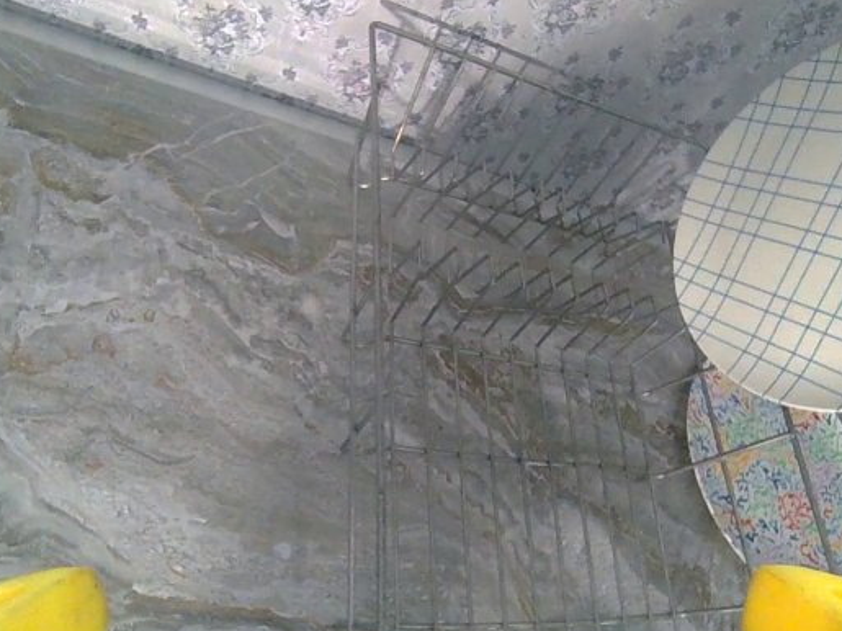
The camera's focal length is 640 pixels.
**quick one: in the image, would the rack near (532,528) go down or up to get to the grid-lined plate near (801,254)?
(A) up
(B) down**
A

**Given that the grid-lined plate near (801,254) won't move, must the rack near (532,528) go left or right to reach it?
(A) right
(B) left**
A

